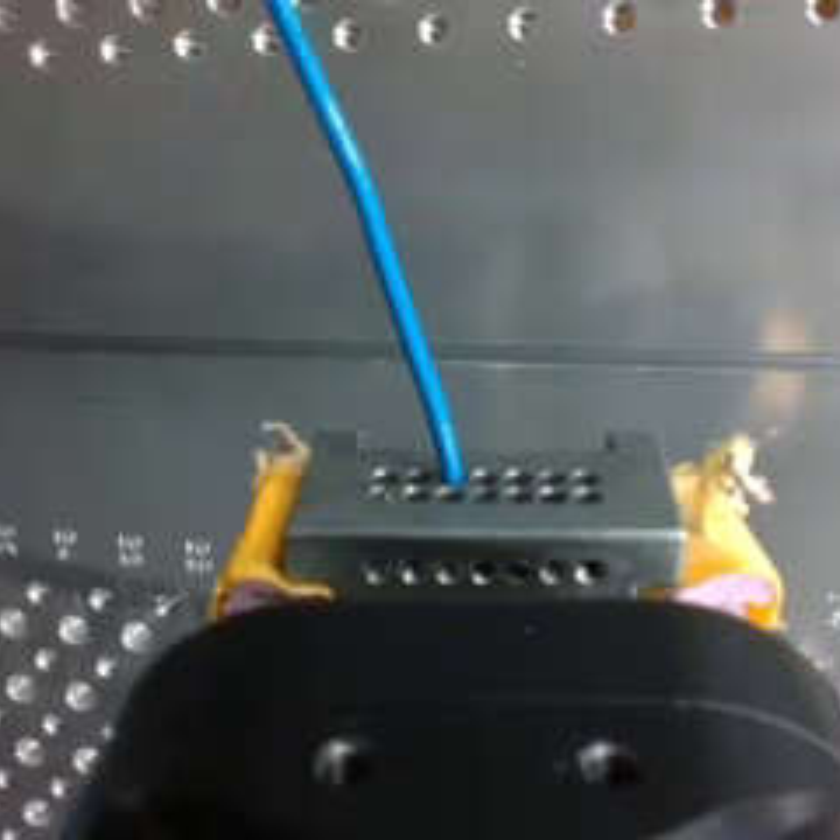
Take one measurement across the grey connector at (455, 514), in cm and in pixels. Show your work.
True size ~ 4.3 cm
Opposite edges: (295, 514), (677, 514)
Apparent size = 677 - 295 = 382 px
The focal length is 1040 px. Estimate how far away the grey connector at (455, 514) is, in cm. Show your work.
Distance from the camera = focal length * true size / apparent size = 1040 * 4.3 / 382 = 11.7 cm
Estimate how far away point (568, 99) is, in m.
0.22
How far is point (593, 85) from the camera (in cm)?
22.0
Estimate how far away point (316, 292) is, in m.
0.25
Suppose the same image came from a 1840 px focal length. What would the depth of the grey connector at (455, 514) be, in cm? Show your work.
Distance from the camera = focal length * true size / apparent size = 1840 * 4.3 / 382 = 20.7 cm
